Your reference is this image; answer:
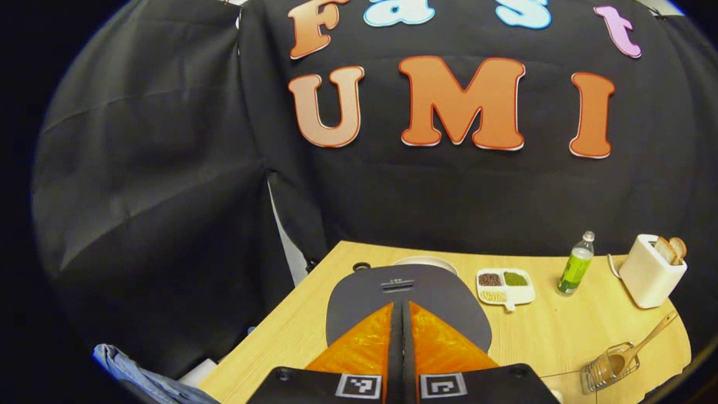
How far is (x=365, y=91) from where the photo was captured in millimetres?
713

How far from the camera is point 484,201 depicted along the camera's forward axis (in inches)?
26.68

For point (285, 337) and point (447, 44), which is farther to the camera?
point (447, 44)

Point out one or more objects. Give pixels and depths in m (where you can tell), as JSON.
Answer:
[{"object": "green bottle", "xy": [576, 265], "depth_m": 0.387}, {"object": "dark grey rice cooker lid", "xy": [368, 296]}, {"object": "wooden spoon", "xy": [646, 341]}, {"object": "clear chopstick holder", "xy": [606, 369]}]

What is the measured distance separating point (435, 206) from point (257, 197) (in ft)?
2.498

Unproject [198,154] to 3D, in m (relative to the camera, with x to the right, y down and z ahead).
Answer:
(-0.607, -0.193, 0.762)

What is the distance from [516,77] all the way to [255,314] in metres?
1.477

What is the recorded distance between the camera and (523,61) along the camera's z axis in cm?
45.9

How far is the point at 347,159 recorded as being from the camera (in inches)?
33.34

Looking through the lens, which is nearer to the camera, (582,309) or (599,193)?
(582,309)

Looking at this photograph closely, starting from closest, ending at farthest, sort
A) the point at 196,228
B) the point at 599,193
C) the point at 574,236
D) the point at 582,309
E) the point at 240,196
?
1. the point at 582,309
2. the point at 599,193
3. the point at 574,236
4. the point at 196,228
5. the point at 240,196

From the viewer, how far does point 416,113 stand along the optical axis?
0.669 meters

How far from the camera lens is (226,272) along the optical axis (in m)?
0.885

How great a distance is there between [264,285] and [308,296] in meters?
0.591

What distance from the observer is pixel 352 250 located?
34.19 inches

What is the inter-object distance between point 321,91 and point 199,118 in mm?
489

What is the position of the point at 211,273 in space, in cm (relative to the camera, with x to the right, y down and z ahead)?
(-60.0, 31.4, 81.4)

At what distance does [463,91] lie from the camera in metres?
0.577
